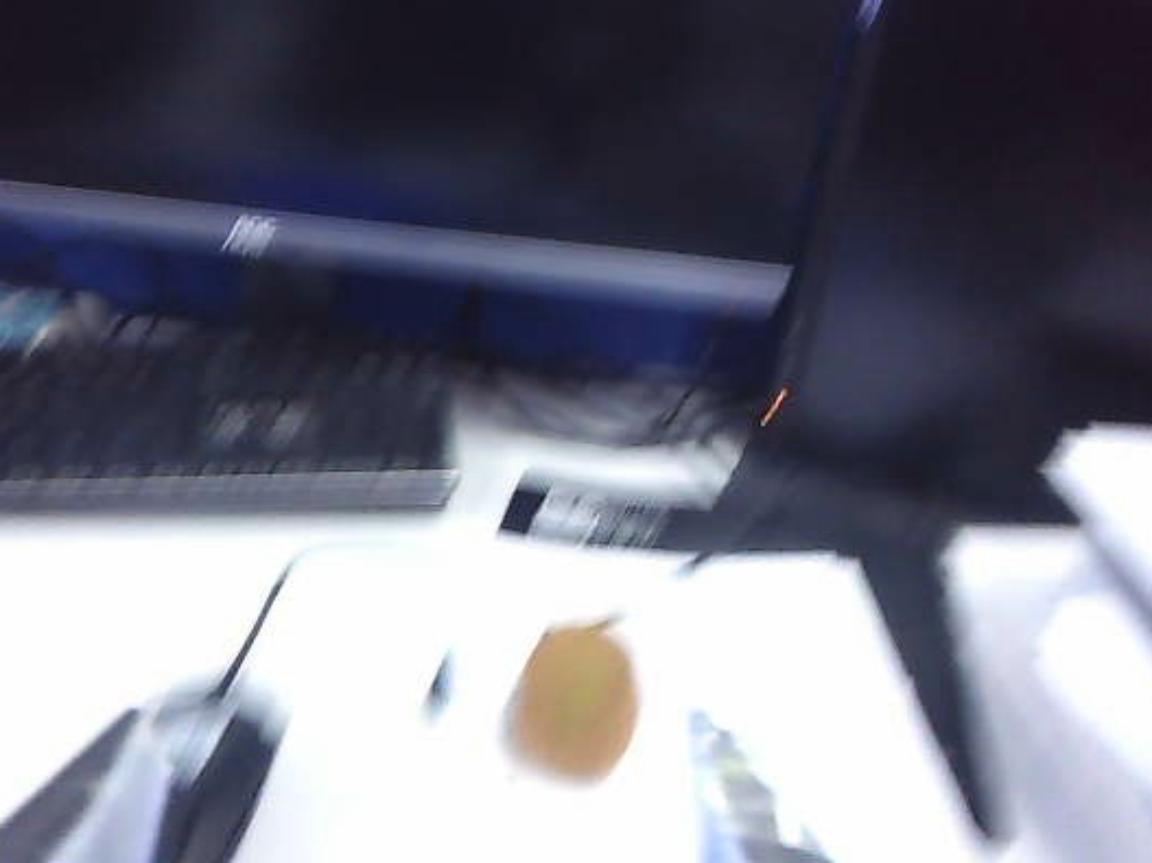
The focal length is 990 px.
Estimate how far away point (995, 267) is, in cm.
49.7
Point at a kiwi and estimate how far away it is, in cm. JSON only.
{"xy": [573, 700], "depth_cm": 39.3}
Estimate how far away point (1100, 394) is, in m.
0.53
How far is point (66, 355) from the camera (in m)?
0.63
